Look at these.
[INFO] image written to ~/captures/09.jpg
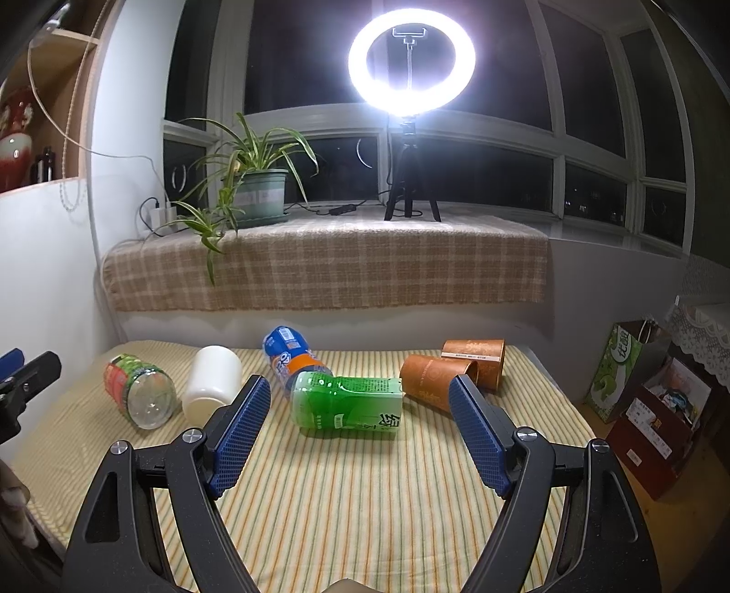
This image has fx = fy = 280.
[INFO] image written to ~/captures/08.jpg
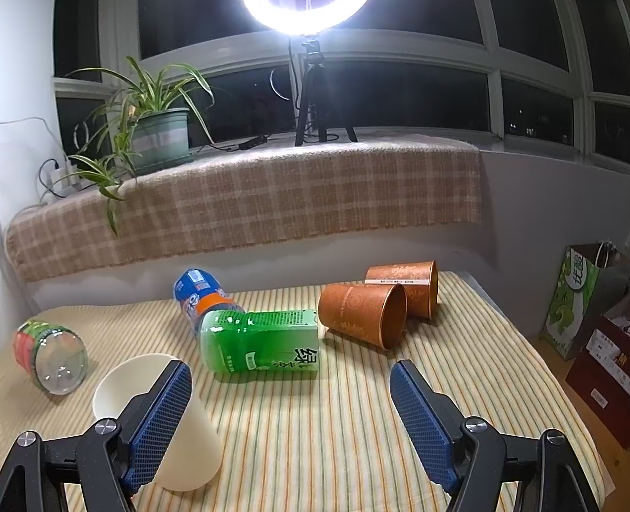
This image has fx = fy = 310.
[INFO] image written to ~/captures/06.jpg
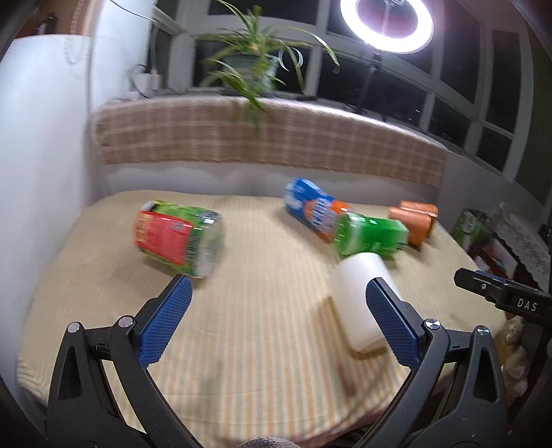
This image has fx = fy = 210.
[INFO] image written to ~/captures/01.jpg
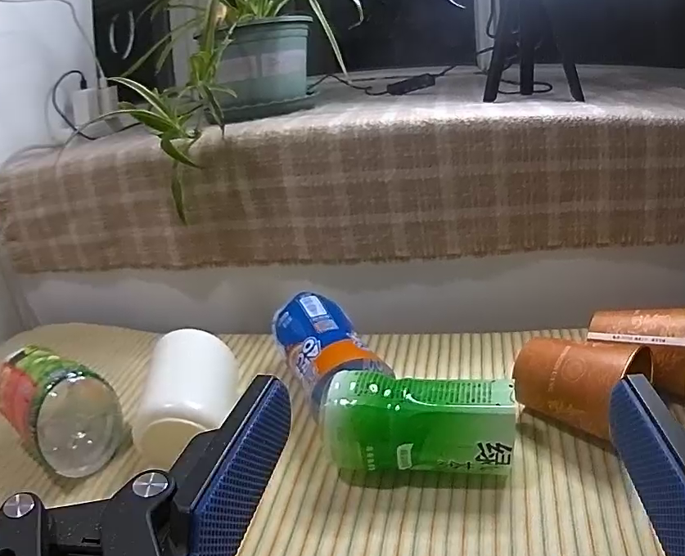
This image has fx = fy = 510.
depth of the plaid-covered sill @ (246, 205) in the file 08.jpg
About 43.9 cm.
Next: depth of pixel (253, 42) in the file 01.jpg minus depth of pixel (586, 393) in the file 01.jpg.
25.1 cm behind.
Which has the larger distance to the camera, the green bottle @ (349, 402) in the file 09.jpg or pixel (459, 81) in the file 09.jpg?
Pixel (459, 81) in the file 09.jpg is deeper.
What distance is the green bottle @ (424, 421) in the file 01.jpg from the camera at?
Around 28.5 cm.
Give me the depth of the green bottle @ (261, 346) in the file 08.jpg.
Roughly 27.3 cm from the viewpoint.
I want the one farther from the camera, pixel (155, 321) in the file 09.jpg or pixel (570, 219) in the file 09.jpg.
Pixel (570, 219) in the file 09.jpg, by depth.
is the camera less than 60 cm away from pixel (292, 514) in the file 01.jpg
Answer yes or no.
Yes
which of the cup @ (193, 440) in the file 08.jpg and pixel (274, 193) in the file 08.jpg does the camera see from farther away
It's pixel (274, 193) in the file 08.jpg.
